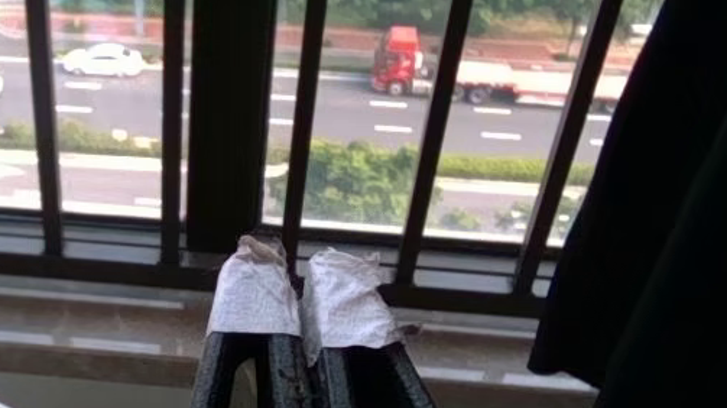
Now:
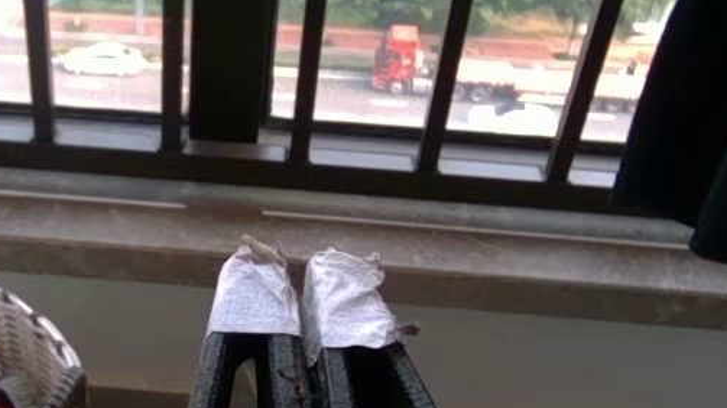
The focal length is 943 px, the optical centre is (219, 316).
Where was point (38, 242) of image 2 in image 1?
[48, 349]
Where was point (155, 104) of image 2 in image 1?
[156, 206]
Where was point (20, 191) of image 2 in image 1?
[32, 291]
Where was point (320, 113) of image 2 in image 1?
[306, 226]
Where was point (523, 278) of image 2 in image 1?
[491, 382]
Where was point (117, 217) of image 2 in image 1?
[121, 323]
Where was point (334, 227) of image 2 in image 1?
hidden
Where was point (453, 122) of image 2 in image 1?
[427, 235]
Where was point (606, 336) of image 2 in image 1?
out of view
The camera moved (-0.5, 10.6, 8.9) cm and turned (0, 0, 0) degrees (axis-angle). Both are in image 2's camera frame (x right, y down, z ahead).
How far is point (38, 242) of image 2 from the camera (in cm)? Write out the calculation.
In image 1: (48, 349)
Lens distortion: small
Without the rotation = (48, 349) rotated by (0, 0, 0) degrees = (48, 349)
Shift in y = 349 - 242 = 107 px
Pixels from centre = 349 - 316 = 33 px
Depth = (focal length * move down - pixels from centre * move ahead) / shift = (943 * 10.6 - 33 * 8.9) / 107 = (9995.8 - 293.7) / 107 = 9702.1 / 107 = 90.7 cm
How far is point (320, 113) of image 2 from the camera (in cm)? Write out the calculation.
In image 1: (306, 226)
Lens distortion: small
Without the rotation = (306, 226) rotated by (0, 0, 0) degrees = (306, 226)
Shift in y = 226 - 113 = 113 px
Pixels from centre = 226 - 316 = -90 px
Depth = (focal length * move down - pixels from centre * move ahead) / shift = (943 * 10.6 - (-90) * 8.9) / 113 = (9995.8 - (-801)) / 113 = 10796.8 / 113 = 95.5 cm
